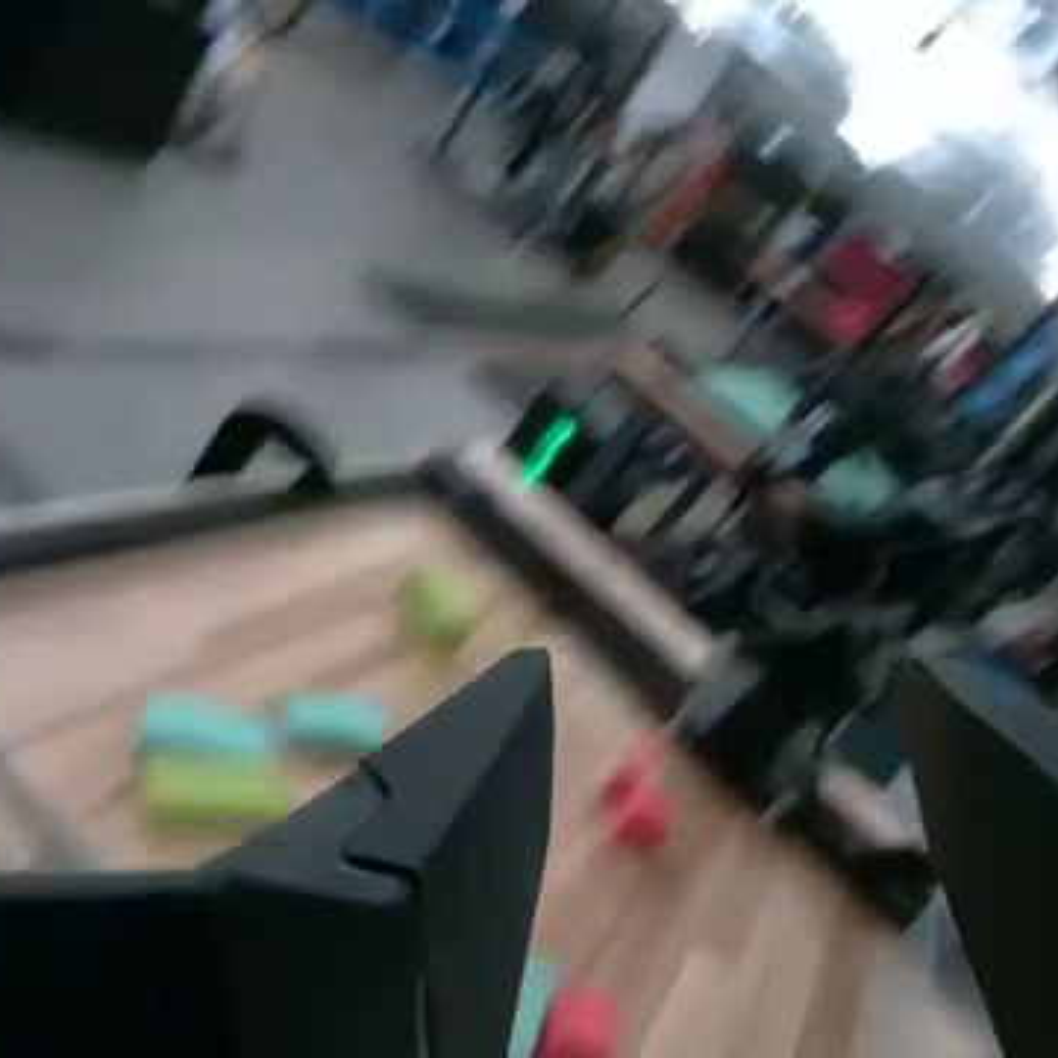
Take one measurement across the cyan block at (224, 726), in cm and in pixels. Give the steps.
Physical size ≈ 6.4 cm
Edge pixels: (143, 720), (275, 731)
Size in pixels = √((275 - 143)² + (731 - 720)²) = 132 px
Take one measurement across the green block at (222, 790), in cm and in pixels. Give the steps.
Physical size ≈ 6.5 cm
Edge pixels: (142, 790), (283, 790)
Size in pixels = 283 - 142 = 141 px
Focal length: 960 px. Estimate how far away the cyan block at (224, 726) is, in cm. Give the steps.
Distance = focal length × physical size / size in pixels = 960 × 6.4 / 132 = 46.5 cm
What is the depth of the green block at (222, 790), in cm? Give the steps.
Distance = focal length × physical size / size in pixels = 960 × 6.5 / 141 = 44.3 cm
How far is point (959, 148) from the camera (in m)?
4.39
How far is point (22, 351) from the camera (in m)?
2.10
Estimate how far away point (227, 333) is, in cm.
272.6
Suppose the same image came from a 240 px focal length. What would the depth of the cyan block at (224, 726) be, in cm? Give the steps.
Distance = focal length × physical size / size in pixels = 240 × 6.4 / 132 = 11.6 cm
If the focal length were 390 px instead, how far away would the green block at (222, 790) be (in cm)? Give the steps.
Distance = focal length × physical size / size in pixels = 390 × 6.5 / 141 = 18.0 cm
